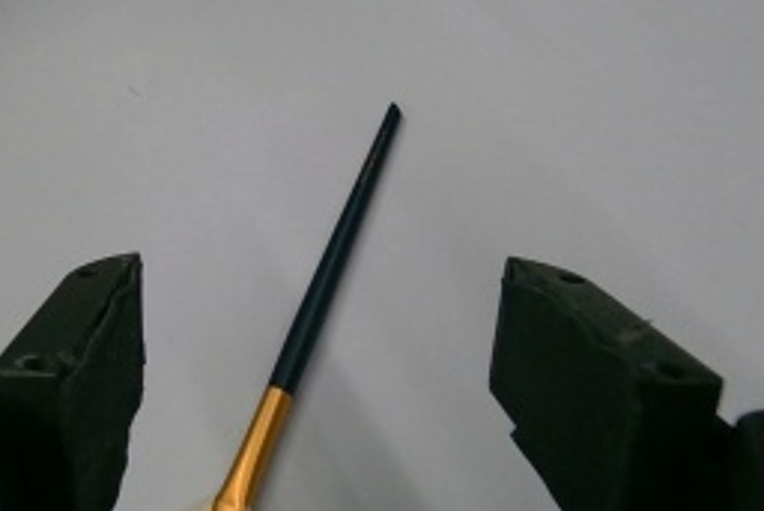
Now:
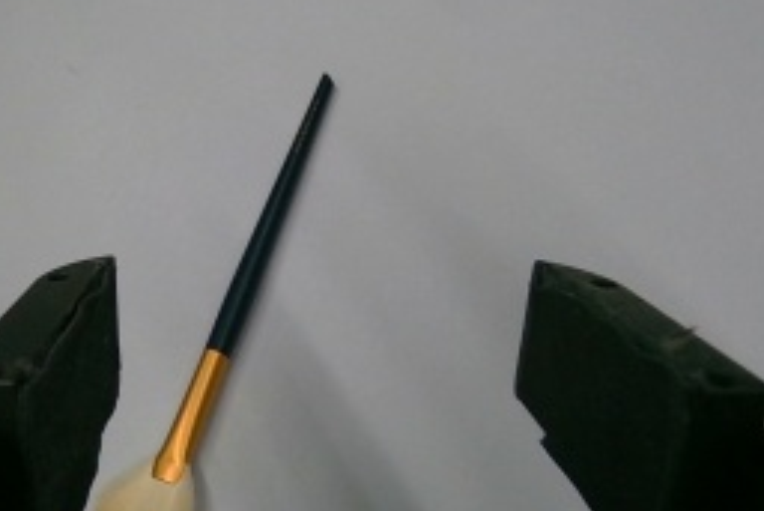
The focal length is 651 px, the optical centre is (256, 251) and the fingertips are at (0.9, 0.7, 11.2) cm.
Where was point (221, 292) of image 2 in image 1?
[285, 326]
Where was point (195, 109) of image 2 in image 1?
[258, 135]
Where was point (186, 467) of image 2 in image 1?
out of view
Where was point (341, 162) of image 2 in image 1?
[409, 196]
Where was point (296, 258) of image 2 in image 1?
[361, 294]
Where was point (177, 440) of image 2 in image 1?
[237, 482]
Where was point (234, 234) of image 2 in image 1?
[297, 266]
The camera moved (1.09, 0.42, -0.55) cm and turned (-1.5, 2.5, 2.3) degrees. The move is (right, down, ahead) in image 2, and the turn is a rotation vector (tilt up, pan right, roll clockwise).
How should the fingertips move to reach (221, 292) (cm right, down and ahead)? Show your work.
In image 1: (285, 326)
Lens distortion: small
Corrected for the turn = (285, 326) rotated by (1.5, -2.5, -2.3) degrees = (259, 308)
Disparity in x = 259 − 221 = 38 px
Pixels from centre = 259 − 256 = 3 px
Depth = (focal length × move right − pixels from centre × move ahead) ÷ disparity = (651 × 1.09 − 3 × (-0.55)) ÷ 38 = (709.59 − (-1.65)) ÷ 38 = 711.24 ÷ 38 = 18.7 cm
Right of the camera = (x − centre x) × depth ÷ focal length = (221 − 256) × 18.7 ÷ 651 = -1.0 cm
Down from the camera = (y − centre y) × depth ÷ focal length = (292 − 251) × 18.7 ÷ 651 = 1.2 cm
From the fingertips = (right, down, depth) − fingertips = (-1.0, 1.2, 18.7) − (0.9, 0.7, 11.2) = (-1.9, 0.5, 7.5) cm
Between the fingers? no
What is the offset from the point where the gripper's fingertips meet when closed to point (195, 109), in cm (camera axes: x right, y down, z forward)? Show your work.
In image 1: (258, 135)
Lens distortion: small
Corrected for the turn = (258, 135) rotated by (1.5, -2.5, -2.3) degrees = (224, 118)
Disparity in x = 224 − 195 = 29 px
Pixels from centre = 224 − 256 = -32 px
Depth = (focal length × move right − pixels from centre × move ahead) ÷ disparity = (651 × 1.09 − (-32) × (-0.55)) ÷ 29 = (709.59 − 17.6) ÷ 29 = 691.99 ÷ 29 = 23.9 cm
Right of the camera = (x − centre x) × depth ÷ focal length = (195 − 256) × 23.9 ÷ 651 = -2.2 cm
Down from the camera = (y − centre y) × depth ÷ focal length = (109 − 251) × 23.9 ÷ 651 = -5.2 cm
From the fingertips = (right, down, depth) − fingertips = (-2.2, -5.2, 23.9) − (0.9, 0.7, 11.2) = (-3.1, -5.9, 12.7) cm
Between the fingers? no
